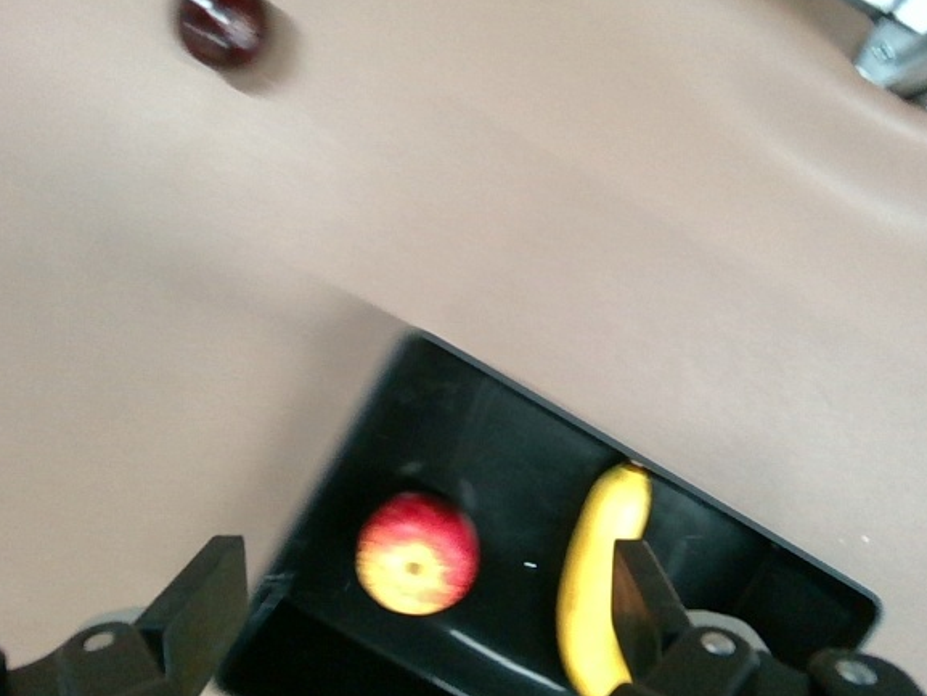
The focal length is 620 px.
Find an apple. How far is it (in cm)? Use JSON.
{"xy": [418, 553], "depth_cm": 38.4}
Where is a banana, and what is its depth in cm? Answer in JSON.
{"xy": [617, 505], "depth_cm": 41.7}
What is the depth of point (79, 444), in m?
0.446
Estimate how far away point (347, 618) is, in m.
0.456
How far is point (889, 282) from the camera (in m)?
0.436
